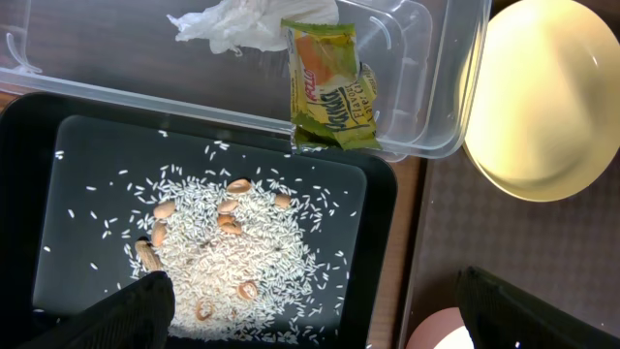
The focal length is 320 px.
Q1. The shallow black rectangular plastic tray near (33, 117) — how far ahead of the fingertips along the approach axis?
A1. about 5.3 in

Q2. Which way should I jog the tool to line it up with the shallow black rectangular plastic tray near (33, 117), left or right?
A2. left

